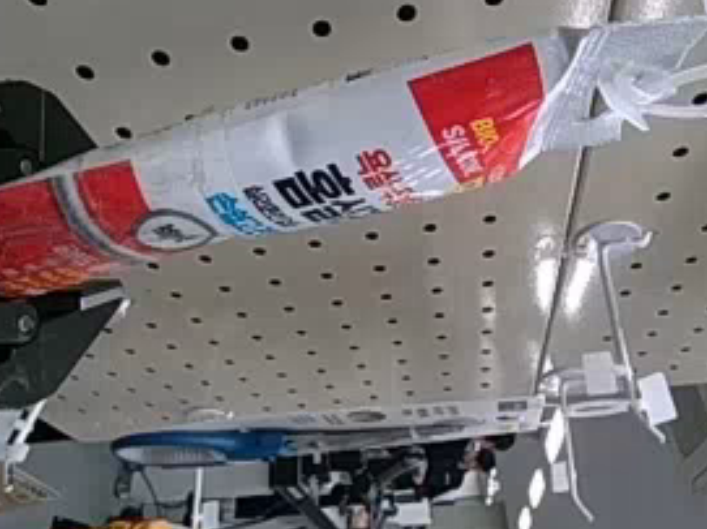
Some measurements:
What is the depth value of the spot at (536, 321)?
35.9 cm
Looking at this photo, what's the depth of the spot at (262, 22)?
19.1 cm
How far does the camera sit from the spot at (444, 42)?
19.9 cm
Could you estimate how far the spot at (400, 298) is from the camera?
33.3 cm
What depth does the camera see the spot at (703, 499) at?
271.1 cm
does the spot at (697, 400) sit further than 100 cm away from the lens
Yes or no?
yes
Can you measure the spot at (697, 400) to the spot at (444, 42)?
315.2 cm
